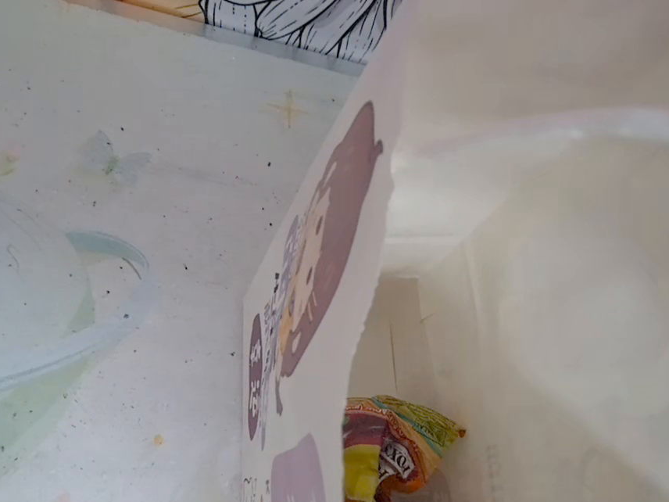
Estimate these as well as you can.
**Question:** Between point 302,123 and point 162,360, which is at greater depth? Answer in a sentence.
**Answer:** Point 302,123 is more distant.

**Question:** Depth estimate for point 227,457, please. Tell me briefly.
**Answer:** Approximately 32.5 cm.

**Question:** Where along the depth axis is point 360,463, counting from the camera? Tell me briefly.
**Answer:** About 26.8 cm from the camera.

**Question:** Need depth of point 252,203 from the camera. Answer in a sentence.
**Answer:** Its depth is about 40.9 cm.

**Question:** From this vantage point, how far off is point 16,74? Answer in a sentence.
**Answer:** It's roughly 39.6 cm from the lens.

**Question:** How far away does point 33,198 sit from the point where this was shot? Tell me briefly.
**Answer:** 36.1 cm or so.

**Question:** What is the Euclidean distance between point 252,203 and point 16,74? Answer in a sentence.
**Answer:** It's about 18.5 cm.

